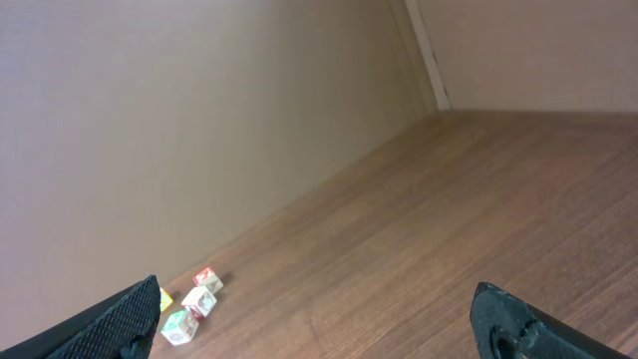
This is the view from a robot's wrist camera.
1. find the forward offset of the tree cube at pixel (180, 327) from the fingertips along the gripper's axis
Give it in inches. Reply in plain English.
Projected onto the approach axis, the distance from the fingertips to the tree cube at pixel (180, 327) comes to 8.8 inches.
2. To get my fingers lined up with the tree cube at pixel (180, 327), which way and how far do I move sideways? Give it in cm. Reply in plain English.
Centering the tool tip on the tree cube at pixel (180, 327) calls for a sideways translation of 17.6 centimeters to the left.
